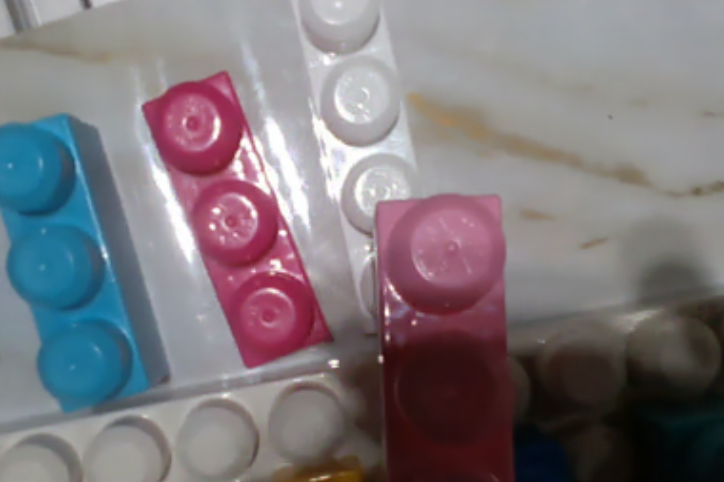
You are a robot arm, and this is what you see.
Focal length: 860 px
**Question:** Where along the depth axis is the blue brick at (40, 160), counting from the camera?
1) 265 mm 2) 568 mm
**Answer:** 1)

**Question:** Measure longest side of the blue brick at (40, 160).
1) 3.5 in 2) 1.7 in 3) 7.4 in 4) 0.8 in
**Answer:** 1)

